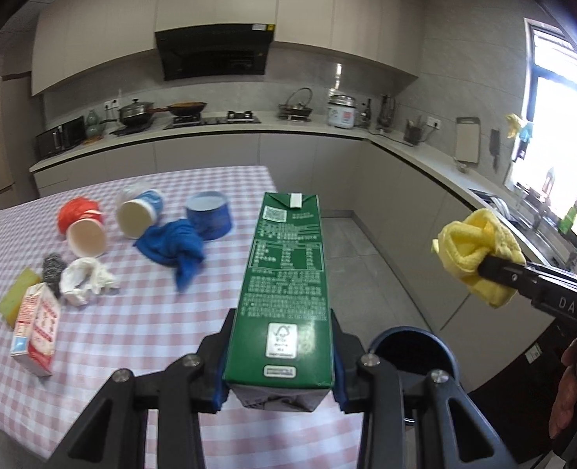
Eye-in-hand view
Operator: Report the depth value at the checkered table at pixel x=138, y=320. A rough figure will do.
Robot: 223 mm from the camera.
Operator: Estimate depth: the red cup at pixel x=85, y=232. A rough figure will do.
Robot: Approximately 278 mm.
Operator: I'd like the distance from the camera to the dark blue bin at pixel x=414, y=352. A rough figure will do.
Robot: Roughly 490 mm from the viewpoint.
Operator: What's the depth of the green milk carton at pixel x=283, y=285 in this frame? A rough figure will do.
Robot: 95 mm.
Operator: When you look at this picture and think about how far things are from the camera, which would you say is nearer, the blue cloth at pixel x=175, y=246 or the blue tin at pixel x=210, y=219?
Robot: The blue cloth is closer to the camera.
